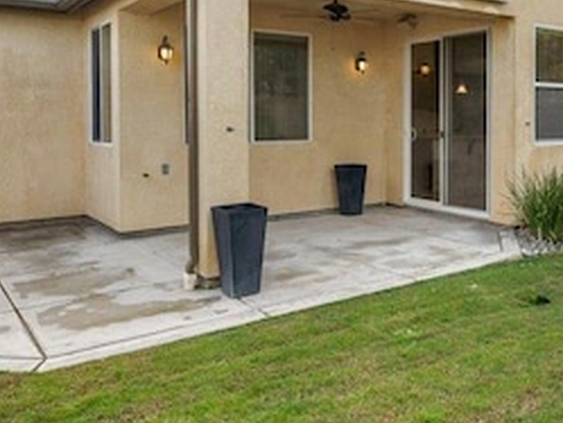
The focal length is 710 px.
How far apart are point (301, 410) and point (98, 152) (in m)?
7.34

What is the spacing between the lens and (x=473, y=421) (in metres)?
3.66

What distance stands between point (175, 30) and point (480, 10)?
13.5 ft

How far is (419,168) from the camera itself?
10929 millimetres

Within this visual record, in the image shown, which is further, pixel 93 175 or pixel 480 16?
pixel 93 175

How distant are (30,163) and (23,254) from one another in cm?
241

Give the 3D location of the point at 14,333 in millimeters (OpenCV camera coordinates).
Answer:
(-1954, 917, 5831)

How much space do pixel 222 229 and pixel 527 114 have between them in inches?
190

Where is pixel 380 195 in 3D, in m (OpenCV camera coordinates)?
(1.64, -0.26, 11.41)

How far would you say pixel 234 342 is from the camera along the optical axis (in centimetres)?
527

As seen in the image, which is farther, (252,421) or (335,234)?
(335,234)

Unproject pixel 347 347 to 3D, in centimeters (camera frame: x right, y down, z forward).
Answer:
(48, 95, 499)

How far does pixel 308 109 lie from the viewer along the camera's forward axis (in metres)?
10.7

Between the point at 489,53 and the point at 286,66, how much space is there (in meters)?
2.95

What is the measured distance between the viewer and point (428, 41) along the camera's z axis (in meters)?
10.5

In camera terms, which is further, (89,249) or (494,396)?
(89,249)

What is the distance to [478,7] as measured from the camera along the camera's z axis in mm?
8608

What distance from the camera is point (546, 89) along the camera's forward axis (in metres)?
9.46

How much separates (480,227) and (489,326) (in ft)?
14.1

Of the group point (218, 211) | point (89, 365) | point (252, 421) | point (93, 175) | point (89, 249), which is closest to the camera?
point (252, 421)

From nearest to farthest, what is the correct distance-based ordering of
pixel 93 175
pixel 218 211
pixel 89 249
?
1. pixel 218 211
2. pixel 89 249
3. pixel 93 175

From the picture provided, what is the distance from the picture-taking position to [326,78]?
35.3ft

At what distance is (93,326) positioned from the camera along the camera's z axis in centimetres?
589
